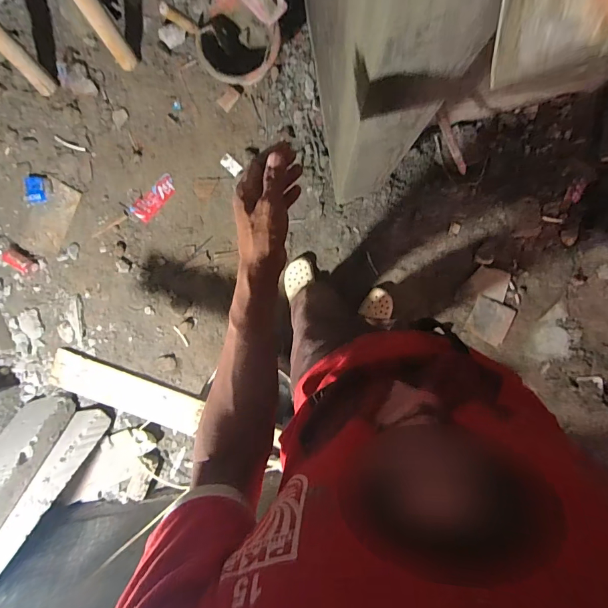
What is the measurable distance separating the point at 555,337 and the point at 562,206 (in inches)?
17.38

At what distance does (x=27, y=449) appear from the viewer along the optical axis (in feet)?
3.669

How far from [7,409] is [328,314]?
115.7 centimetres

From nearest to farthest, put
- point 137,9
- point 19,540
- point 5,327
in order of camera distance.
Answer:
point 19,540 < point 137,9 < point 5,327

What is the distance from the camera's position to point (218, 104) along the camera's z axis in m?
1.271

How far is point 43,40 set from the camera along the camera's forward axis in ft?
4.111

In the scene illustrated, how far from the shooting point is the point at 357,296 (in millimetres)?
1344

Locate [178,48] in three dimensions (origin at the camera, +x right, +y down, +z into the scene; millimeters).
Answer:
(-417, -851, 1248)

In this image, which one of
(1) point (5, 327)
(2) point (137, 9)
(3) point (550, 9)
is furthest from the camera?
(1) point (5, 327)

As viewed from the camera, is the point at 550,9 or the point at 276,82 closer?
the point at 550,9

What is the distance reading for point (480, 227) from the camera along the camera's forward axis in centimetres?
129.6

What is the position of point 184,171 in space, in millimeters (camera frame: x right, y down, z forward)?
(-419, -466, 1317)

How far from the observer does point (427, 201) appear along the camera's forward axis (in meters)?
1.300

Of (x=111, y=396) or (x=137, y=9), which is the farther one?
(x=137, y=9)

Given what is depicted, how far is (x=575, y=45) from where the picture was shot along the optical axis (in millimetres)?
188

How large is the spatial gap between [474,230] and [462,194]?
132 millimetres

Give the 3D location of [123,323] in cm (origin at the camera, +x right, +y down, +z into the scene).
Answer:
(-65.1, 7.1, 135.6)

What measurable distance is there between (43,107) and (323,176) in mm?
960

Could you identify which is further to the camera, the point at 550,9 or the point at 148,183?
the point at 148,183

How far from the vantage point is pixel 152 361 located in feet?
4.412

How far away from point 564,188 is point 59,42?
1.755 meters

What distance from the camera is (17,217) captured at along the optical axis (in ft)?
4.346

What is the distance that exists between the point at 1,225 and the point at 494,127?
5.699 feet
